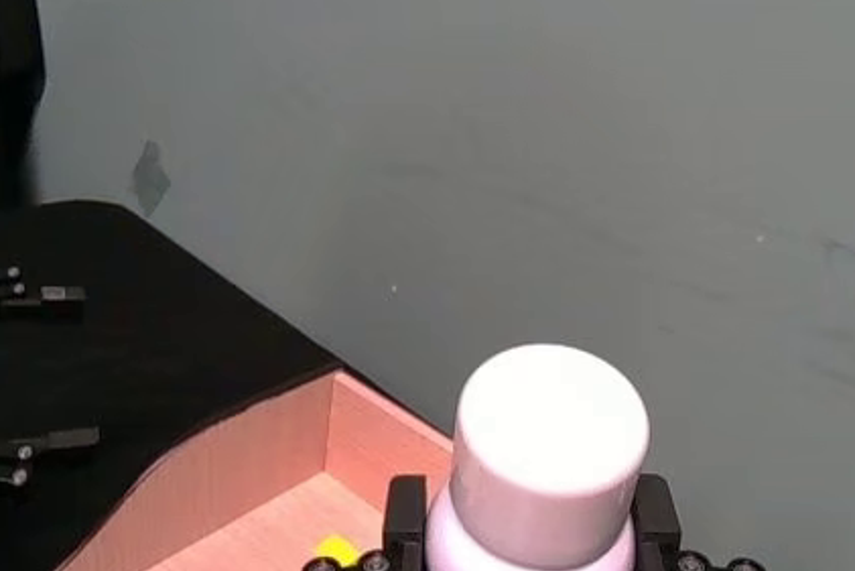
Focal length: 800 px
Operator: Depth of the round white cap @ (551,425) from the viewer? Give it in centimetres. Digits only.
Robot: 13.6
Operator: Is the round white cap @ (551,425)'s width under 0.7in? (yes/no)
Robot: no
